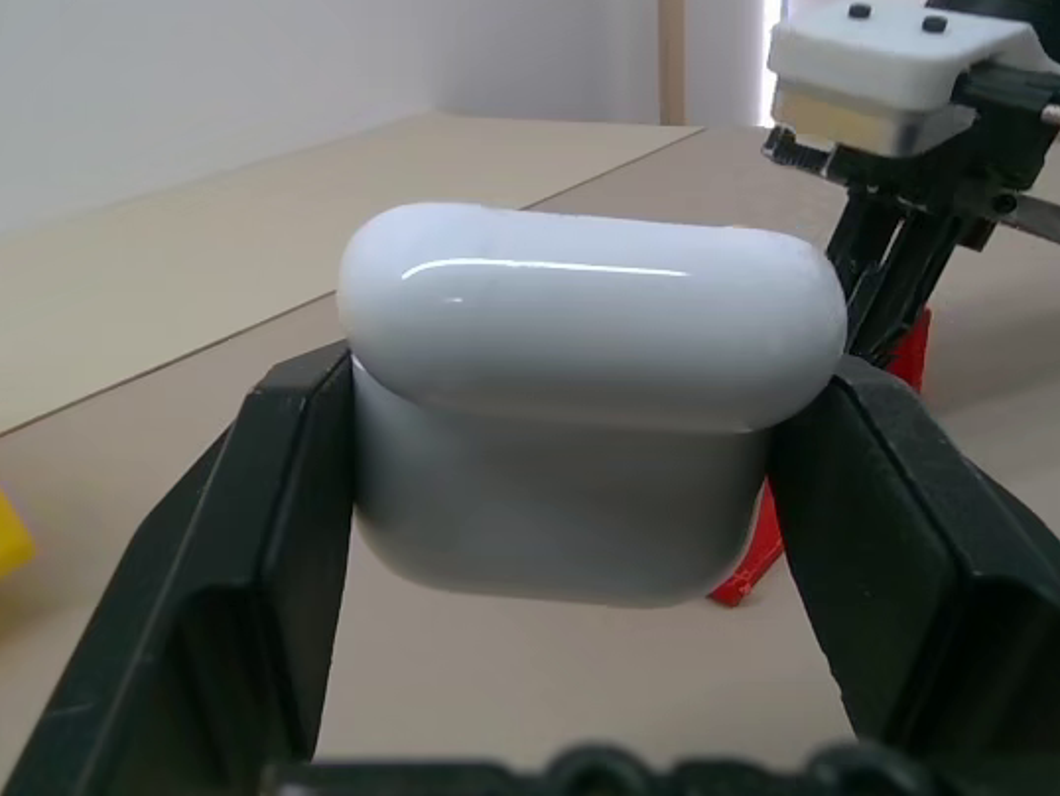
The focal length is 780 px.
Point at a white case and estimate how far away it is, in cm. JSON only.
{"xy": [590, 393], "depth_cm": 7.6}
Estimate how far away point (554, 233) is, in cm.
7.8
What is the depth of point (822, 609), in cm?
7.8
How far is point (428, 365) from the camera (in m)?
0.076
